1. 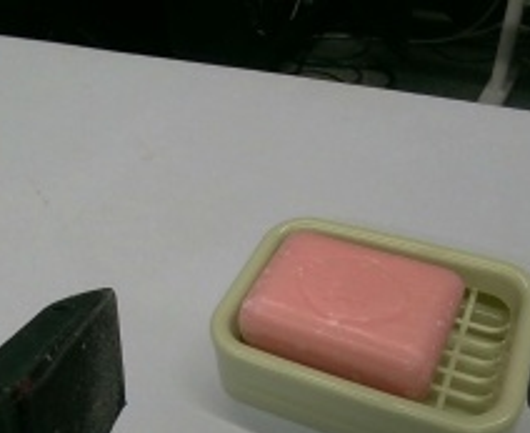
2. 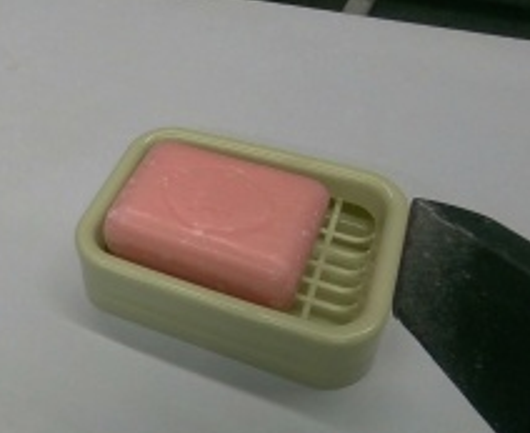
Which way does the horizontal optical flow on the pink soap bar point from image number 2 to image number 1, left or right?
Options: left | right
right

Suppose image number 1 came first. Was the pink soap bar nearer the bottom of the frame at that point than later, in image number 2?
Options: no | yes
yes

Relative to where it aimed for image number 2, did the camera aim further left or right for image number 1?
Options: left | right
left

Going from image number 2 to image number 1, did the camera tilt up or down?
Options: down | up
up

